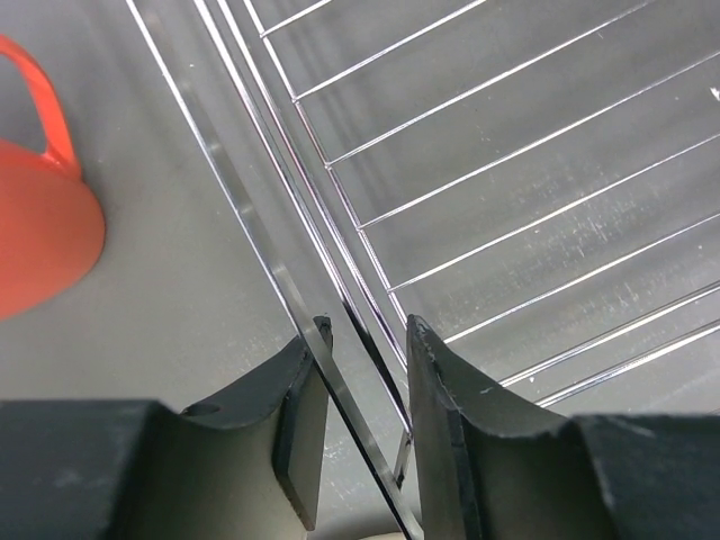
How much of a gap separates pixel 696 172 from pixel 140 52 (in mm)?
268

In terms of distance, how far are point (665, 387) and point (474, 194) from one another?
0.135m

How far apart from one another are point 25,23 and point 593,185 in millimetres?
281

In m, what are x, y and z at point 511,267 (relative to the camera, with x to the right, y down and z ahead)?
(0.070, -0.002, 0.211)

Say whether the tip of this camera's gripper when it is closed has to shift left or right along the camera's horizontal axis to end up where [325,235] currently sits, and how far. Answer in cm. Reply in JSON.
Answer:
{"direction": "left", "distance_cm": 2.0}

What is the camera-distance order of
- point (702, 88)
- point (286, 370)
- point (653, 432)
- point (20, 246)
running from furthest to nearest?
point (702, 88)
point (20, 246)
point (286, 370)
point (653, 432)

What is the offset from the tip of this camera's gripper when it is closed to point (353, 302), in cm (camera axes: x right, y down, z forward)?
(-0.7, -0.4, 6.6)

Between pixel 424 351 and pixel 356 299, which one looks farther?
pixel 356 299

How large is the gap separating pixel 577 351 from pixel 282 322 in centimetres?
14.6

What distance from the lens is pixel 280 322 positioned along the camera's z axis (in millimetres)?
219

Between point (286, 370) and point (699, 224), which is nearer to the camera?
point (286, 370)

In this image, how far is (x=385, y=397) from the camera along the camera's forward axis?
0.221m

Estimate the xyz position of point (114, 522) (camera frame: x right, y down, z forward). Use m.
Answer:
(-0.017, 0.017, 0.030)

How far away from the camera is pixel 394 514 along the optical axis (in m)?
0.213

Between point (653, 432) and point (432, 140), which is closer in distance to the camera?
point (653, 432)

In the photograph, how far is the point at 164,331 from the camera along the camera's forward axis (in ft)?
0.731

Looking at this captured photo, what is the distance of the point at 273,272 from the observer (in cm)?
21.7

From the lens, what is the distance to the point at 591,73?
0.199 meters

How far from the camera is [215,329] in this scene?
221mm

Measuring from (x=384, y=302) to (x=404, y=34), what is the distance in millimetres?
125

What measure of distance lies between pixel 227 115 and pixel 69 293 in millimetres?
122

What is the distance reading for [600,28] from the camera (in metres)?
0.197

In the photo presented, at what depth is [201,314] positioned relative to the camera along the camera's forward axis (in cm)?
22.1

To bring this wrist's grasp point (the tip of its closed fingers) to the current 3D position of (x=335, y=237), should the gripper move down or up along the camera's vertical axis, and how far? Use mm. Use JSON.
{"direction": "up", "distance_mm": 35}

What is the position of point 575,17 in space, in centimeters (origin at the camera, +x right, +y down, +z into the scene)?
(9.5, -11.5, 19.7)

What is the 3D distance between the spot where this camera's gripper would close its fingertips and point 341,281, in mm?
68

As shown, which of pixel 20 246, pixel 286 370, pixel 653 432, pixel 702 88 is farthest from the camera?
pixel 702 88
